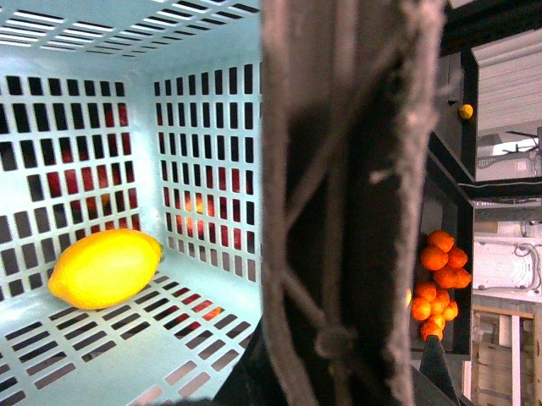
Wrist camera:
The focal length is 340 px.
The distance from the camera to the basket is 30.2 cm.
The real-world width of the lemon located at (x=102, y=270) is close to 6.0 cm.
